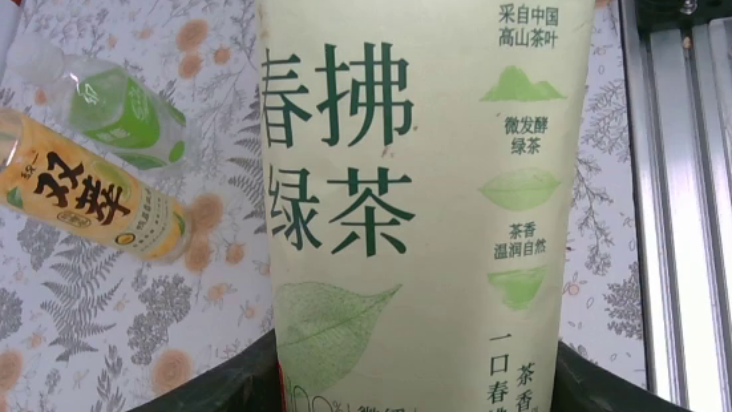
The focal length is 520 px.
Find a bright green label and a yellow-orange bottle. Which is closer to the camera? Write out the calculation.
Bright green label: pixel (109, 95), depth ~ 40.8 cm
Yellow-orange bottle: pixel (44, 174), depth ~ 34.1 cm
Compare the depths: 34.1 < 40.8
Answer: yellow-orange bottle
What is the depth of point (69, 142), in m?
0.365
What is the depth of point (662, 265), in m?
0.360
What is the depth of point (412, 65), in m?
0.069
